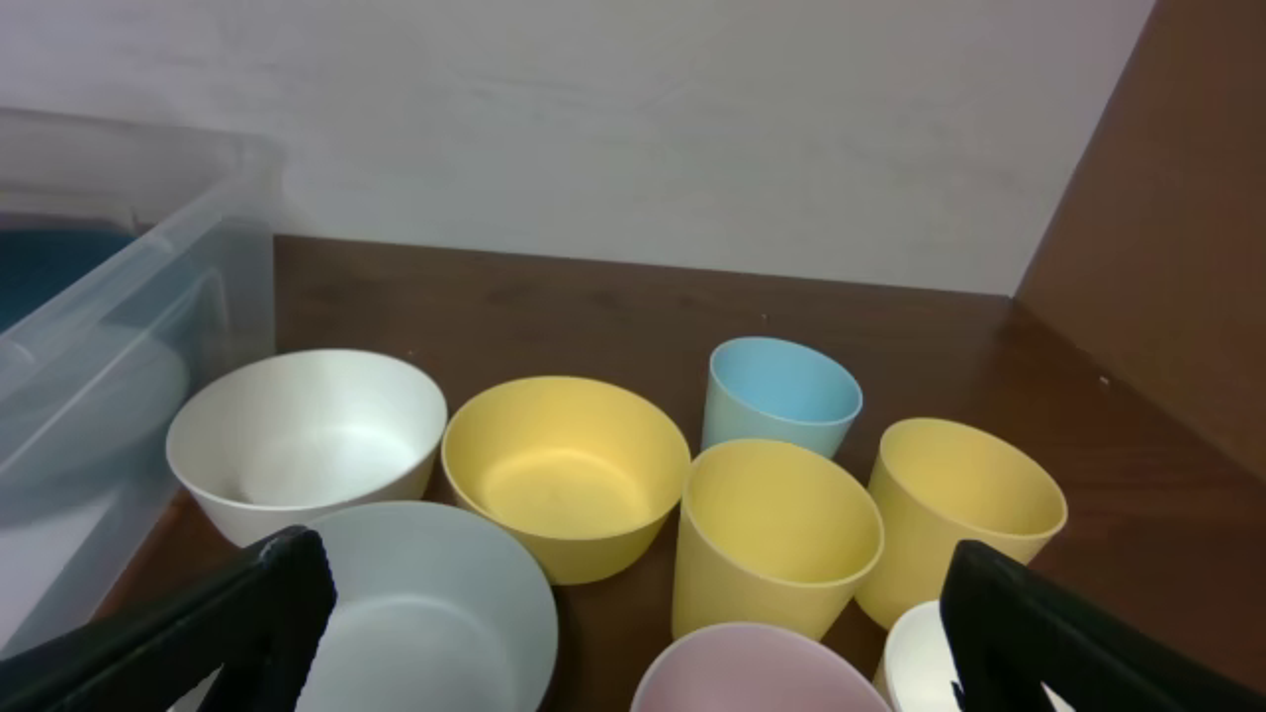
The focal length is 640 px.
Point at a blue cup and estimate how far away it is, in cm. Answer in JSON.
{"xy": [784, 394], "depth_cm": 35.4}
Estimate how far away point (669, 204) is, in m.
0.59
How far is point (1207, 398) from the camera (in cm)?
48.9
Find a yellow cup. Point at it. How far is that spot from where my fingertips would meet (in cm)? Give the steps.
Where the fingertips would meet: at (625, 589), depth ≈ 9.5 cm
Yellow cup: at (780, 534), depth ≈ 28.3 cm
Ahead = object depth − fingertip depth = 28.3 − 9.5 = 18.8 cm
Right of the fingertips ≈ 6.8 cm
Down from the fingertips ≈ 4.5 cm
Distance = √(ahead² + right² + down²) = √(18.8² + 6.8² + 4.5²) = 20.5 cm
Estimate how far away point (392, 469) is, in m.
0.34
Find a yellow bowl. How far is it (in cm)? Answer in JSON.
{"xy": [564, 453], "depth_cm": 36.6}
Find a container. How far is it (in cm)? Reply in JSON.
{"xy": [161, 319], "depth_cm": 26.0}
